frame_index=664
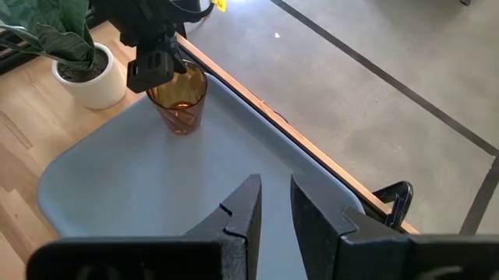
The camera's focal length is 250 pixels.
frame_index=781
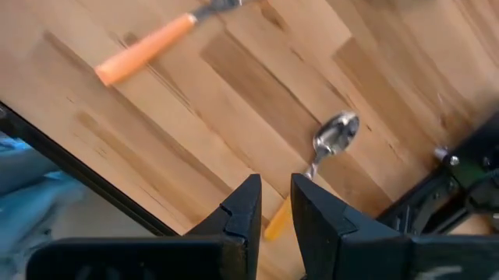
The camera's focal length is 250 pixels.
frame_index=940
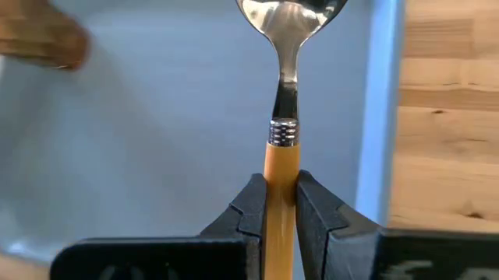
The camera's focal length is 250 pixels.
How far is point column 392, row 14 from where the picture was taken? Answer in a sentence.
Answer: The image puts point column 392, row 14 at a depth of 212 mm.
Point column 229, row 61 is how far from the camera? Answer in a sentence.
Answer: In camera coordinates, point column 229, row 61 has a depth of 264 mm.
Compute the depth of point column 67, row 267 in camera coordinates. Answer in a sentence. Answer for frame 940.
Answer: The image puts point column 67, row 267 at a depth of 35 mm.
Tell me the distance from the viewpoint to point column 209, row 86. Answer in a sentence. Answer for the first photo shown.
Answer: The image puts point column 209, row 86 at a depth of 500 mm.
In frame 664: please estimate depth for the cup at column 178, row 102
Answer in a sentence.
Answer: Measured from the camera, the cup at column 178, row 102 is 386 mm away.
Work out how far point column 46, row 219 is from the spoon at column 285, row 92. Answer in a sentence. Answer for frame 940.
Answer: Point column 46, row 219 and the spoon at column 285, row 92 are 356 mm apart.
